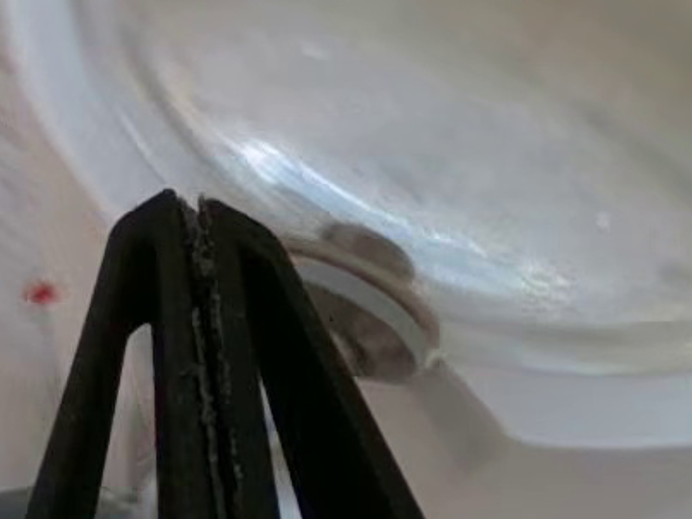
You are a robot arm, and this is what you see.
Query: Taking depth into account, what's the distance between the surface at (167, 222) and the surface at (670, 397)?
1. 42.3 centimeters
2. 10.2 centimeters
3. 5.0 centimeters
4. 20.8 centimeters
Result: 2
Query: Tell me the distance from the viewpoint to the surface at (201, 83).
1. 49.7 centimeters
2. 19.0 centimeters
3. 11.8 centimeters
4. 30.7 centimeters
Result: 2
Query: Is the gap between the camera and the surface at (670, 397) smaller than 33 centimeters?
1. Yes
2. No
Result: 1
